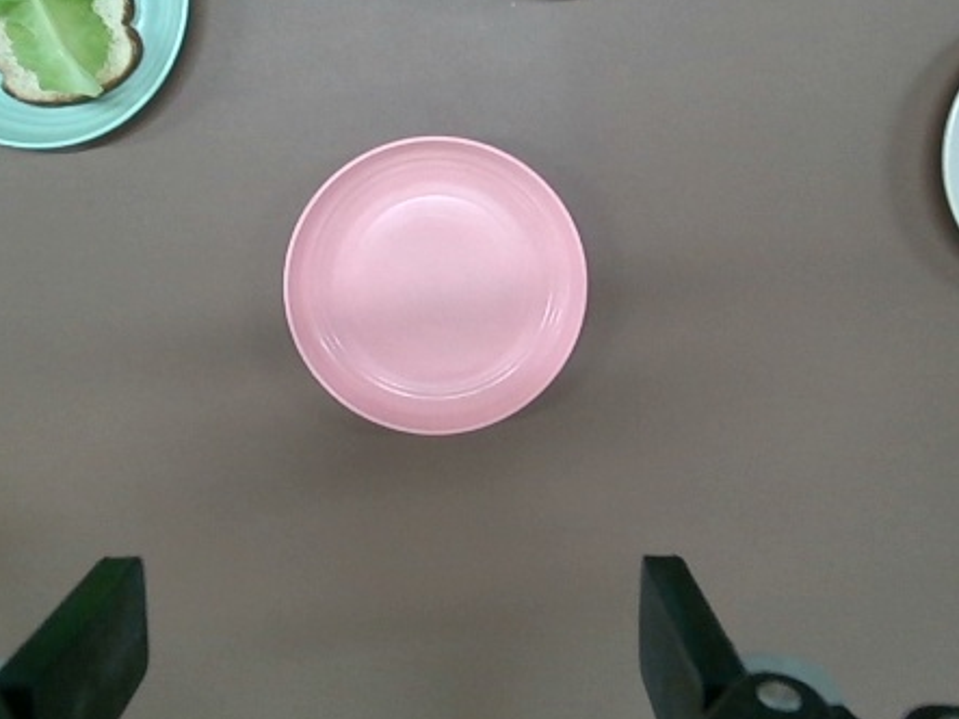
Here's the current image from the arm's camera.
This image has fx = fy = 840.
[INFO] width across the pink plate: 198 millimeters
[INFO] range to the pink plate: 567 millimeters
